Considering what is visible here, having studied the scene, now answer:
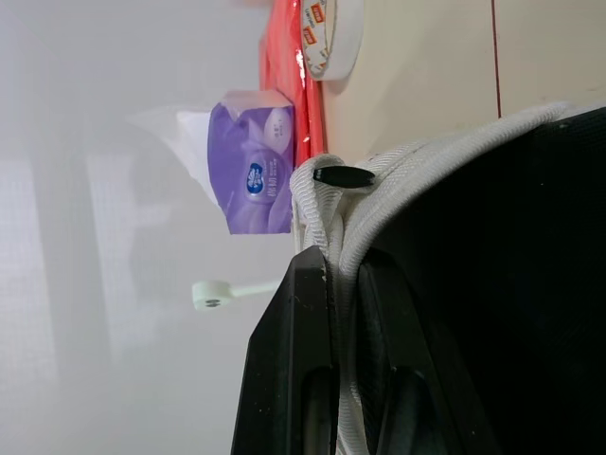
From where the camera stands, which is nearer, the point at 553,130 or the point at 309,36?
the point at 553,130

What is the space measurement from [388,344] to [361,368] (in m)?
0.015

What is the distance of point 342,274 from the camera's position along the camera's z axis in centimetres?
8.1

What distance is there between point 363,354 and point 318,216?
3.2cm

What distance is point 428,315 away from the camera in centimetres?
6.7

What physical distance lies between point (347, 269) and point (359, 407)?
2.9cm

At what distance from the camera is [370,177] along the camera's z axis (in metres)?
0.091

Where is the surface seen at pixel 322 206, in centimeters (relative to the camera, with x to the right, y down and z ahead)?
(0.4, -0.5, 8.9)

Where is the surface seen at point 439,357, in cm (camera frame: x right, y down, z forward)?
(2.3, 2.2, 6.1)

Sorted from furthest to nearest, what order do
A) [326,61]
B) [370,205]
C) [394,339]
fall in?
[326,61] > [370,205] > [394,339]

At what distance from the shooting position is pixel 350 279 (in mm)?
81

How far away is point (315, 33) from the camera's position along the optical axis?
0.291 m

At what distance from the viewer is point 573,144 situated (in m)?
0.076

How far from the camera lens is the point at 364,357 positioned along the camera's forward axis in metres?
0.072

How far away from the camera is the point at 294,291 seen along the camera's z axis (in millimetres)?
71

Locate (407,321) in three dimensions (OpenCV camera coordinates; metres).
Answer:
(0.018, 0.016, 0.065)

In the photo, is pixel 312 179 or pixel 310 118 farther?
pixel 310 118

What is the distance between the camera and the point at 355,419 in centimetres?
8.0

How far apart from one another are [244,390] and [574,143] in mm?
80

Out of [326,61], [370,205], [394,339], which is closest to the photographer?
[394,339]

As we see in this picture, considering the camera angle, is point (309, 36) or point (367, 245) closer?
point (367, 245)

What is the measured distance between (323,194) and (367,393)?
0.045 m
